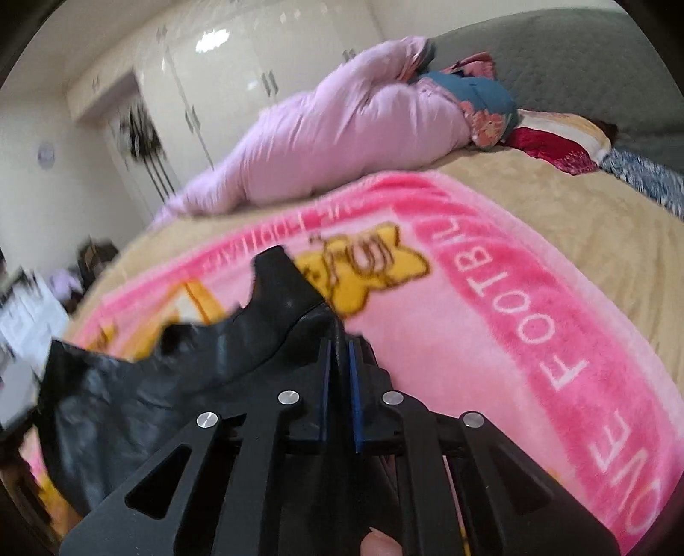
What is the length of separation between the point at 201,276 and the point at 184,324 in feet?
0.538

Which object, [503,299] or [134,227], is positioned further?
[134,227]

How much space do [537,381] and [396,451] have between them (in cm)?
15.9

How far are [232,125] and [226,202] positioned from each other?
181.6 centimetres

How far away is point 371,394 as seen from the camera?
0.079 meters

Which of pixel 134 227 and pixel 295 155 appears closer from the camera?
pixel 295 155

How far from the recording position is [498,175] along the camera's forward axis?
1.592 ft

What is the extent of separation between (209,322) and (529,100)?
130.5 cm

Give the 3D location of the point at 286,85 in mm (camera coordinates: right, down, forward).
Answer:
(-492, -1813, 1911)

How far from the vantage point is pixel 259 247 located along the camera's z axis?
0.470 meters

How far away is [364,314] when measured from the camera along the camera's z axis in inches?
10.52

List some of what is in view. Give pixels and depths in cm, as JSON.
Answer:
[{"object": "beige bedspread", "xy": [556, 205], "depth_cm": 32.4}]

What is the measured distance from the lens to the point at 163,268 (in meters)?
0.596

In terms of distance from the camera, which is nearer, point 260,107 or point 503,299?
point 503,299

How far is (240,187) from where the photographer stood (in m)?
0.728

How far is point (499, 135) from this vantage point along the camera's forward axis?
60.9cm

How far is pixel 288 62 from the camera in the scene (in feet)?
5.822

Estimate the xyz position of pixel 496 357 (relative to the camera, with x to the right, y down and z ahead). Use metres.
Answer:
(0.125, 0.061, 0.176)
